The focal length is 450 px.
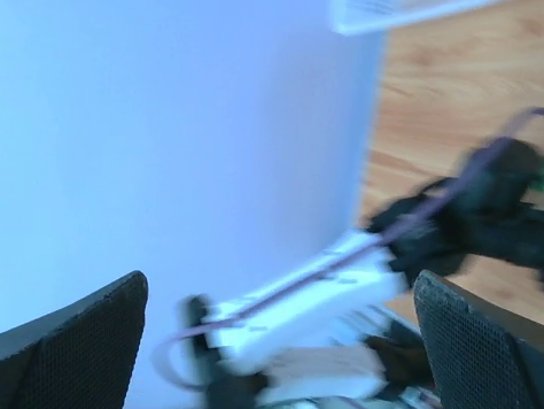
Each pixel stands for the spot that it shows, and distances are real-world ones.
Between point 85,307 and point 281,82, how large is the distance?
742mm

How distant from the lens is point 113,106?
693 mm

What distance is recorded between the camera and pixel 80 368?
9.8 cm

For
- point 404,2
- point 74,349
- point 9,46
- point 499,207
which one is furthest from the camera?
point 404,2

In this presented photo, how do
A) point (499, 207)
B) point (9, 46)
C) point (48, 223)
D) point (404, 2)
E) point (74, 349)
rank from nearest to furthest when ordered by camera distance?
point (74, 349), point (499, 207), point (9, 46), point (48, 223), point (404, 2)

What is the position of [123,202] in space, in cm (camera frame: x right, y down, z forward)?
(-24.3, -0.3, 73.6)

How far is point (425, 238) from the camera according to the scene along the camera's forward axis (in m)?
0.39

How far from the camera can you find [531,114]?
1.844 feet

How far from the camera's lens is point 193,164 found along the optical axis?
77.2 centimetres

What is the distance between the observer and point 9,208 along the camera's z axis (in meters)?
0.66

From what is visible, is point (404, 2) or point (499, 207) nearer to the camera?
point (499, 207)

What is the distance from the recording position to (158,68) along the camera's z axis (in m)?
0.71

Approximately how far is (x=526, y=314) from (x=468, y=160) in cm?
29.1

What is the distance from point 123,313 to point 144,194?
64.9 centimetres

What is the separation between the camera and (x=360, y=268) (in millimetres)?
394

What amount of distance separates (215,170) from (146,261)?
0.651 ft

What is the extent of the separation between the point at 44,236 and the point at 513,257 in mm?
646

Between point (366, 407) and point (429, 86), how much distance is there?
59.4 cm

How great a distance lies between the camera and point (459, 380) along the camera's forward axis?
0.354 feet

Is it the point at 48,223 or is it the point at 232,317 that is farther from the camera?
the point at 48,223

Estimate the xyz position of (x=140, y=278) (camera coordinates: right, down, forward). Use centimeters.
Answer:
(-4.1, 2.3, 14.1)

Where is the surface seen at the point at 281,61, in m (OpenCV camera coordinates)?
(0.018, -0.253, 0.793)

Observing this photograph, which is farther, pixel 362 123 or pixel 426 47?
pixel 362 123
